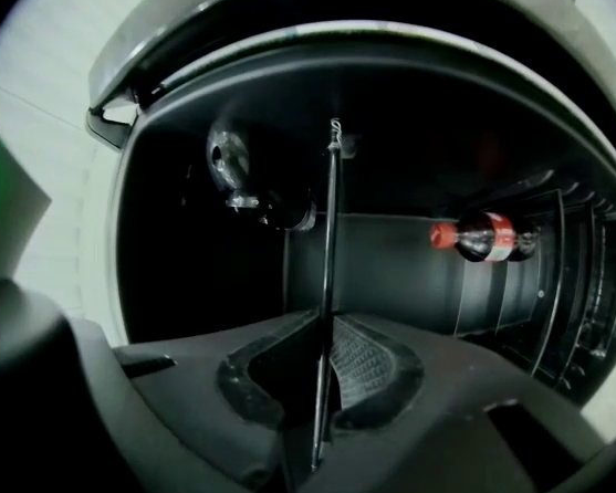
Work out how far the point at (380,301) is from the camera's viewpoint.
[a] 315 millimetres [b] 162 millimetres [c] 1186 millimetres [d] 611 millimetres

[a]

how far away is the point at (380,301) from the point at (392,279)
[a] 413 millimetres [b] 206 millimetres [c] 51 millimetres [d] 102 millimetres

[c]

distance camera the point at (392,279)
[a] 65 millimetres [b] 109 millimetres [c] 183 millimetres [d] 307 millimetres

[d]

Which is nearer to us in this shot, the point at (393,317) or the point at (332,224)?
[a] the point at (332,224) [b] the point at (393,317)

[a]

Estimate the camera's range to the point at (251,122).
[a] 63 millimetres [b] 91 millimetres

[b]

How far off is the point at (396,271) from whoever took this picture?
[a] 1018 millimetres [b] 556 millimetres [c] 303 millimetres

[c]

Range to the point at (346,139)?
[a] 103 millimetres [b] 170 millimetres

[a]

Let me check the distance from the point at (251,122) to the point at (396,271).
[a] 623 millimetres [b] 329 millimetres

[b]

